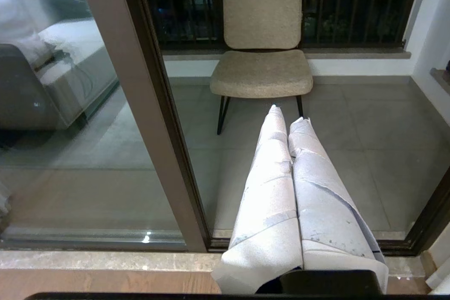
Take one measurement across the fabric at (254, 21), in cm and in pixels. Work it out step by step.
True size ≈ 51.5 cm
Endpoints: (223, 21), (301, 21)
Size in the image = 301 - 223 = 78 px
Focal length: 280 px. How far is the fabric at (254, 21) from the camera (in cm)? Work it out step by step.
Distance from the camera = focal length * true size / size in the image = 280 * 51.5 / 78 = 184.9 cm
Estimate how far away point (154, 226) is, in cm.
111.2
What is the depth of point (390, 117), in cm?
189.7
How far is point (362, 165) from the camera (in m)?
1.620
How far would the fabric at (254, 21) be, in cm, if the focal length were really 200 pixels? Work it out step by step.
Distance from the camera = focal length * true size / size in the image = 200 * 51.5 / 78 = 132.1 cm
